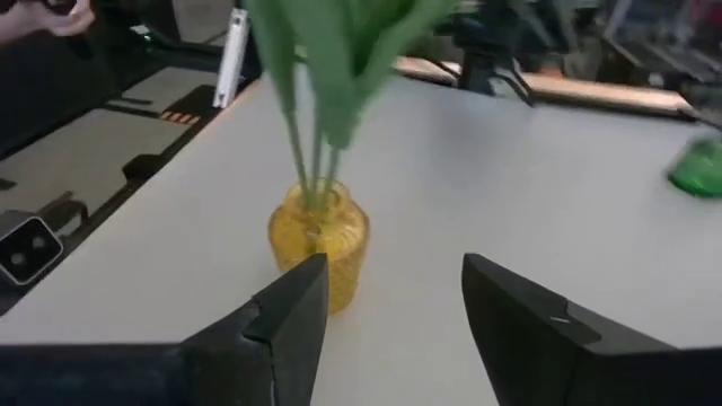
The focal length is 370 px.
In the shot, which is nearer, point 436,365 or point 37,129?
point 436,365

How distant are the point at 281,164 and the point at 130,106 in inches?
86.71

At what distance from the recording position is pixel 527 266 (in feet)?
1.113

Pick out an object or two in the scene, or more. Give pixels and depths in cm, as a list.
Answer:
- yellow vase [320,240]: 24.0 cm

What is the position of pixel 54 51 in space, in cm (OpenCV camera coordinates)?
(-158.6, -78.9, 186.0)

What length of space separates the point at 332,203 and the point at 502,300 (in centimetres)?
17.3

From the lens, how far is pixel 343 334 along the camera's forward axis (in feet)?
0.914

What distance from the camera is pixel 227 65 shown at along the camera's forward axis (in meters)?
0.548

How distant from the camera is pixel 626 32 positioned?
275.5cm

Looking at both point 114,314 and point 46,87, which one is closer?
point 114,314

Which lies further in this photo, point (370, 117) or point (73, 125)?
point (73, 125)

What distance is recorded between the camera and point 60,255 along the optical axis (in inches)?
12.20

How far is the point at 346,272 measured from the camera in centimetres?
25.7

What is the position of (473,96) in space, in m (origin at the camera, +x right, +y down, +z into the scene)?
(0.181, -0.177, 0.597)

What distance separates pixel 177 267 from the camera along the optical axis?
315 mm

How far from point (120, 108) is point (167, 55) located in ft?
6.056

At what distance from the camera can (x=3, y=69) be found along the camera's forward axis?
1655 millimetres

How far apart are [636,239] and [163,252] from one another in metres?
0.467
